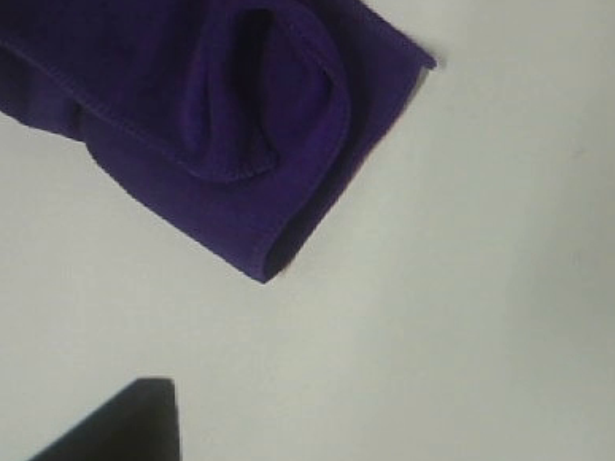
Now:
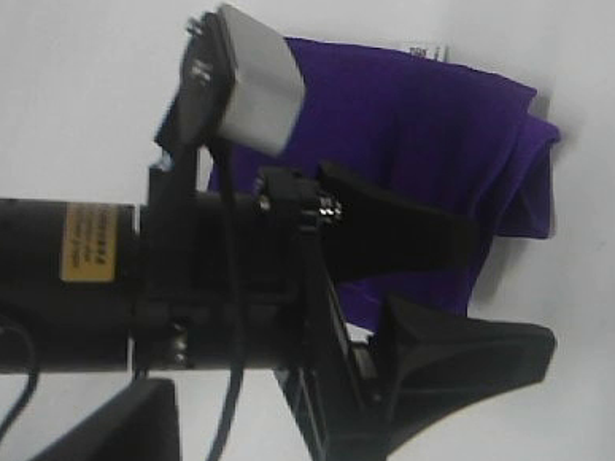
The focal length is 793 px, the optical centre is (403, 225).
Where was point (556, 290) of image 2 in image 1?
[523, 210]
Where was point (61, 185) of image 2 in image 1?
out of view
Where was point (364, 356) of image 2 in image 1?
moved
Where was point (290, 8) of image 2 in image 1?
out of view
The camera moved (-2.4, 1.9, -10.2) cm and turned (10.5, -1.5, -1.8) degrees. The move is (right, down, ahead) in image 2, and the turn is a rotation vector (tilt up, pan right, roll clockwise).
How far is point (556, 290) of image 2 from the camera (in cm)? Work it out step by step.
Match in image 1: (523, 210)
Lens distortion: small
With the camera's turn undone = (523, 210) rotated by (-10.5, 1.5, 1.8) degrees = (544, 361)
Parallax in y = 361 - 290 = 71 px
Pixels from centre = 361 - 225 = 136 px
Depth = (focal length * move down - pixels from centre * move ahead) / parallax = (793 * 1.9 - 136 * (-10.2)) / 71 = (1506.7 - (-1387.2)) / 71 = 2893.9 / 71 = 40.8 cm
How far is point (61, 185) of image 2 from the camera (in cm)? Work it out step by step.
Match in image 1: out of view, so can't triangulate
Depth: about 46.4 cm
